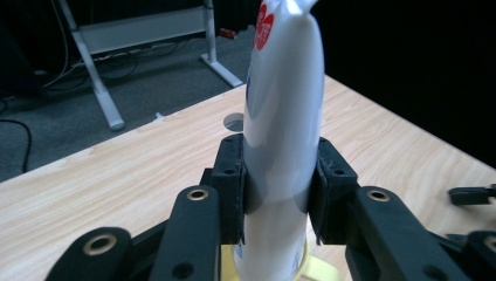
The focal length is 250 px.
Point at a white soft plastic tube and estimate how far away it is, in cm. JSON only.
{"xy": [284, 89], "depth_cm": 6.5}
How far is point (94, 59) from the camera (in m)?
1.741
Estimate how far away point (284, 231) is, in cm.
8.7
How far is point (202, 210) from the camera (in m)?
0.065
